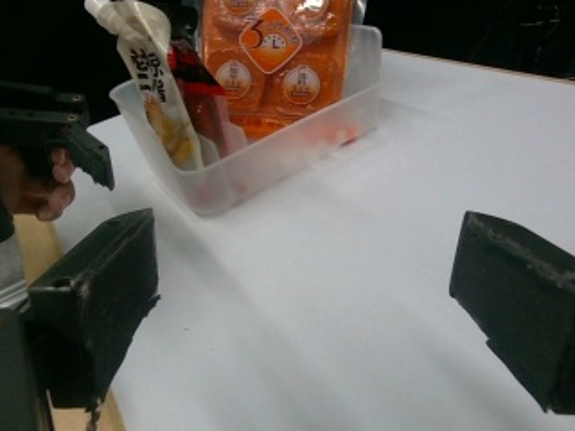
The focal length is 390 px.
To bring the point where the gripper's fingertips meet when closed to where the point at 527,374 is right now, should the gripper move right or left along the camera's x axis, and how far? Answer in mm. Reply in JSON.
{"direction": "right", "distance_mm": 41}

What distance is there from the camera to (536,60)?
1690 mm

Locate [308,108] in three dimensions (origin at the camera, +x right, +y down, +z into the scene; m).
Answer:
(0.020, -0.107, 0.392)

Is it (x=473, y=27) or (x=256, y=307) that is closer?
(x=256, y=307)

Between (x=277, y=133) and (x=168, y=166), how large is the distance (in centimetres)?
9.2

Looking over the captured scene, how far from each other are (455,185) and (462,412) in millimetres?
183

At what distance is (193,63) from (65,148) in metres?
0.11

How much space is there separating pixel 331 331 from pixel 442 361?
6.0 centimetres

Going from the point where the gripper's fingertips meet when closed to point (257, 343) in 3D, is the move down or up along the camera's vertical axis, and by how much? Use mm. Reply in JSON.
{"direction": "down", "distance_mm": 69}

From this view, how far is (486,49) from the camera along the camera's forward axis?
1.46 metres

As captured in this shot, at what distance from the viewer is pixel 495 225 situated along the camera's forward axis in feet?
0.28

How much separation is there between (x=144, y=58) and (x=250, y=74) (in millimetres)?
129

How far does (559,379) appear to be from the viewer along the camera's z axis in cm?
6.6

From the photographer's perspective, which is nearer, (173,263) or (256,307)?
(256,307)

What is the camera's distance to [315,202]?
328mm

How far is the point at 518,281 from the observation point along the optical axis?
0.07 metres

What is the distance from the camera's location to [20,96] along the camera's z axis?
0.736 feet

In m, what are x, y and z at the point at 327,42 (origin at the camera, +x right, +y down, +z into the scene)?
(0.039, -0.168, 0.381)

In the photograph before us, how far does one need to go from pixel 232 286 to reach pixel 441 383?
13.8cm

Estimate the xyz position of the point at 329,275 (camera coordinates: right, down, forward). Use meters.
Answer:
(0.028, 0.040, 0.263)

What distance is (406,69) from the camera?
1.712 ft

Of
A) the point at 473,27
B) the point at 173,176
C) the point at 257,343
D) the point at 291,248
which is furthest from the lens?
the point at 473,27

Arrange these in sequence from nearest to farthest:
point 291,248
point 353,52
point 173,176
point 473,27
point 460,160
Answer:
1. point 291,248
2. point 173,176
3. point 460,160
4. point 353,52
5. point 473,27

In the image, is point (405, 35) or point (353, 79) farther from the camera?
point (405, 35)

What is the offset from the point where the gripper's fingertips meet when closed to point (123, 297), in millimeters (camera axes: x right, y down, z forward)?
(-31, 8, -46)

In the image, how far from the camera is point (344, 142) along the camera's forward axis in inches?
15.15

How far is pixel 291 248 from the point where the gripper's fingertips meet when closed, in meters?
0.18
